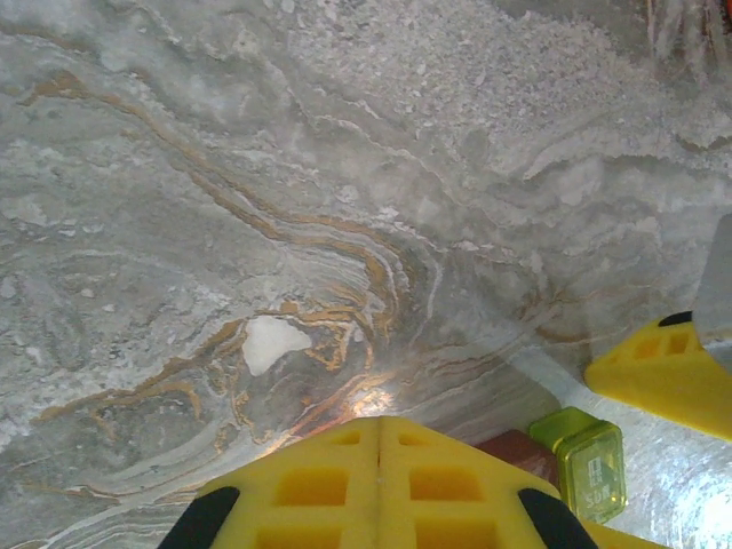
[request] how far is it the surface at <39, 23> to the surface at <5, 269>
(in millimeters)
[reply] Best guess: 64 millimeters.
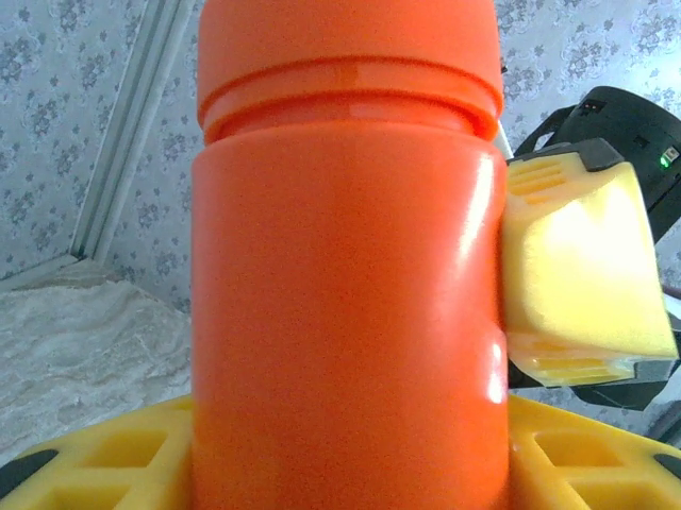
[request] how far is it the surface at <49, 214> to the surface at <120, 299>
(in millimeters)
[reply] Best guess: 158 millimeters.
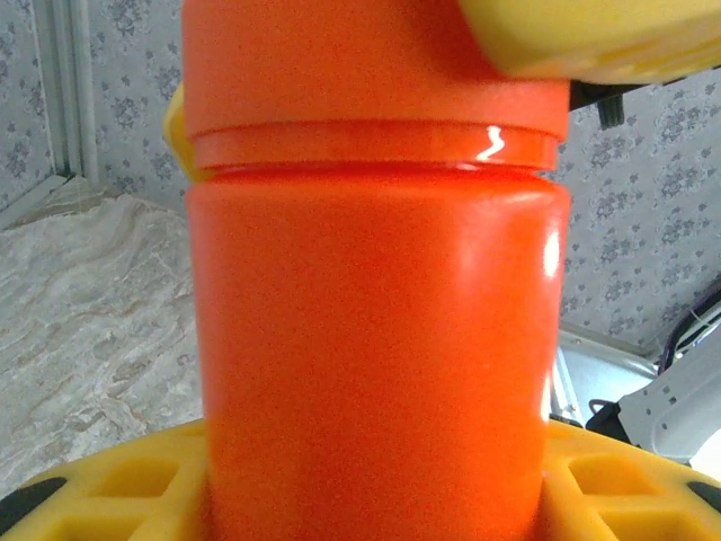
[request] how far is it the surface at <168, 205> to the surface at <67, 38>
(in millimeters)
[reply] Best guess: 255 millimeters.
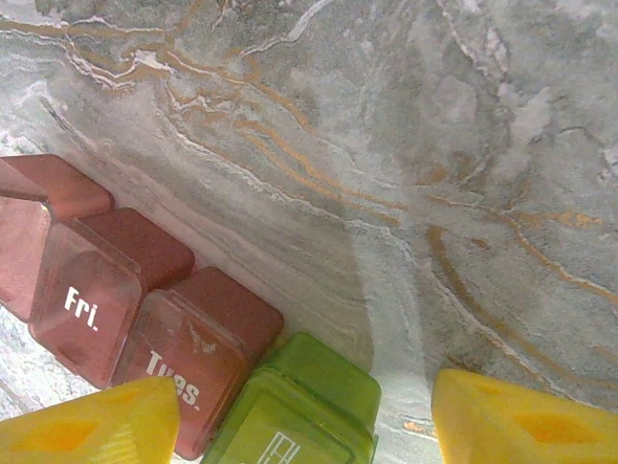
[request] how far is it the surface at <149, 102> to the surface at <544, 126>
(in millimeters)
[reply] Best guess: 88 millimeters.
